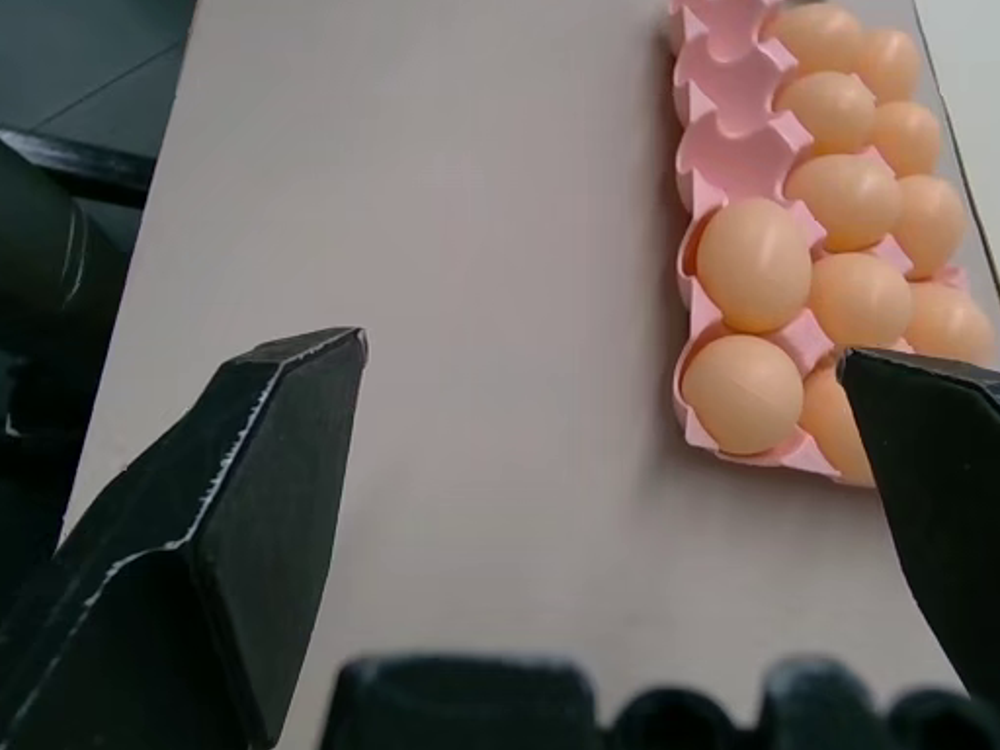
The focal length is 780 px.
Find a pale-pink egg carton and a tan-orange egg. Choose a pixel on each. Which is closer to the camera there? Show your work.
Pale-pink egg carton: at (741, 149), depth ≈ 30.2 cm
Tan-orange egg: at (741, 383), depth ≈ 23.4 cm
Compare the depths: 23.4 < 30.2
Closer to the camera: tan-orange egg
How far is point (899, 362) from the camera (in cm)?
8.8
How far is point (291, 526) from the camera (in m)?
0.07
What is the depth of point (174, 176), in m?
0.22
